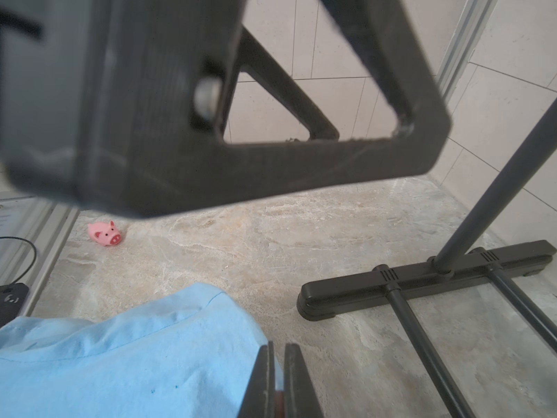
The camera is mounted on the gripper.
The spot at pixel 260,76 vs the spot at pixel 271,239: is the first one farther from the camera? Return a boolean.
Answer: false
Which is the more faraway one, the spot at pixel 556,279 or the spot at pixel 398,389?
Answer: the spot at pixel 556,279
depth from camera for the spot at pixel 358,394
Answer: 24.3 cm
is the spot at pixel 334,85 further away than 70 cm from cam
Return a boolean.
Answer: false
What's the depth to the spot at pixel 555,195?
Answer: 33.4 cm
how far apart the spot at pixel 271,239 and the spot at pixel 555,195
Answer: 41.6 cm
